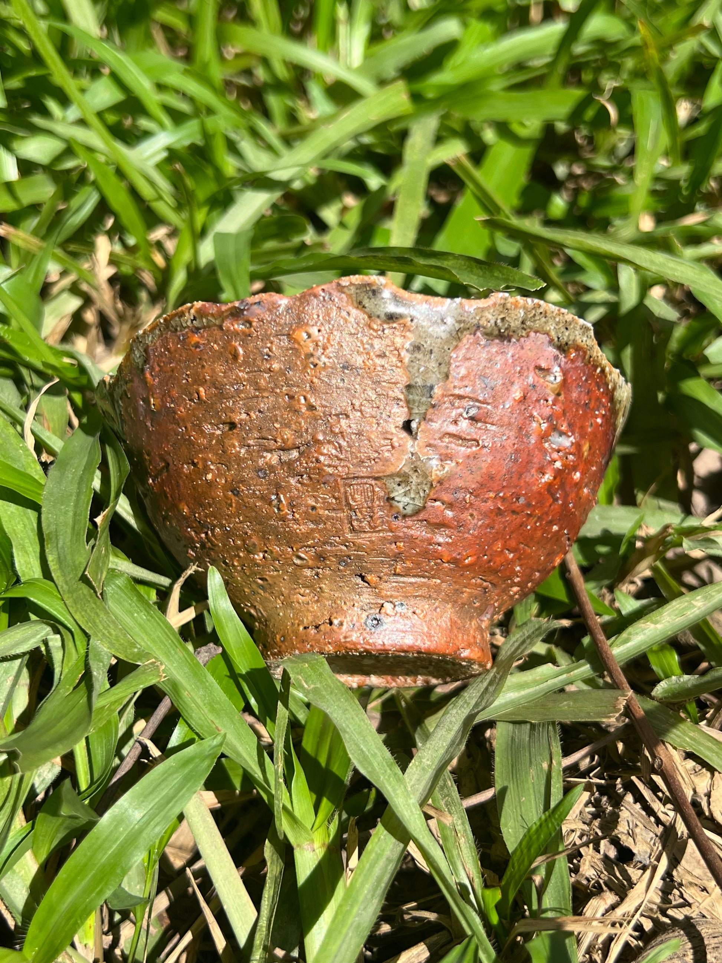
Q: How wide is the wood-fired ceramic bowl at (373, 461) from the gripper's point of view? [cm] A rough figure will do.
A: Roughly 8 cm
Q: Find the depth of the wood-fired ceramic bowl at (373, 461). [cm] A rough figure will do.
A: Roughly 19 cm
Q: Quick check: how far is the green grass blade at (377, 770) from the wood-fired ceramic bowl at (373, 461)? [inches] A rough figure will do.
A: Roughly 2 in
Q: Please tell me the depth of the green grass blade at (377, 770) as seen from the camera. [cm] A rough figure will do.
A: Roughly 19 cm
